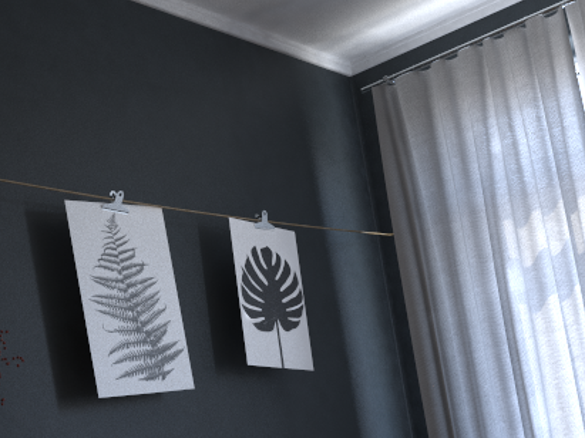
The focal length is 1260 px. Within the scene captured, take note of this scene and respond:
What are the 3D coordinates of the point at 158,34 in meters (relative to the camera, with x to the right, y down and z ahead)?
(-0.51, -0.70, 4.92)

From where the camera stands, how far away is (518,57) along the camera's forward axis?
206 inches

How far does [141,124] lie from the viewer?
4.68 m

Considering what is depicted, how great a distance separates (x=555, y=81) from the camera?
16.9ft

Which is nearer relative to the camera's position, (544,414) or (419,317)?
(544,414)

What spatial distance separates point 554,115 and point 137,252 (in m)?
1.80

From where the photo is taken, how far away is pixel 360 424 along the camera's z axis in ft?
17.2

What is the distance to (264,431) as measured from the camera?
15.5 feet

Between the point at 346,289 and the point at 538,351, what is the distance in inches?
34.9

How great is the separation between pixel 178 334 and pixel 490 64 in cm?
183

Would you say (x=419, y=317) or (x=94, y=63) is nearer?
(x=94, y=63)

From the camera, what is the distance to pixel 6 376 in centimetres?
381

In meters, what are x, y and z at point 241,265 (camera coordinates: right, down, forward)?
(-0.19, 0.17, 4.72)

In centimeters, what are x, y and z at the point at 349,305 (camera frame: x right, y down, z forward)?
(24, 37, 542)

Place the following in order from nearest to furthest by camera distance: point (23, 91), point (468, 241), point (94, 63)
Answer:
1. point (23, 91)
2. point (94, 63)
3. point (468, 241)

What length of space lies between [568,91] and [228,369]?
1.75m

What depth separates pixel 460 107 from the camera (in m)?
5.41

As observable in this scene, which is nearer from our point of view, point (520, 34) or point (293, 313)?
point (293, 313)

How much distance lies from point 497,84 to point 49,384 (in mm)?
2332

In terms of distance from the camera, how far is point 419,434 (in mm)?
5494

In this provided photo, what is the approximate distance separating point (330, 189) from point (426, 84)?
0.60 m

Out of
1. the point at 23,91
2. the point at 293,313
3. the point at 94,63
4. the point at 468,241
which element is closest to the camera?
the point at 23,91

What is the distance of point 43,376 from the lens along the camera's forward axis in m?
3.93
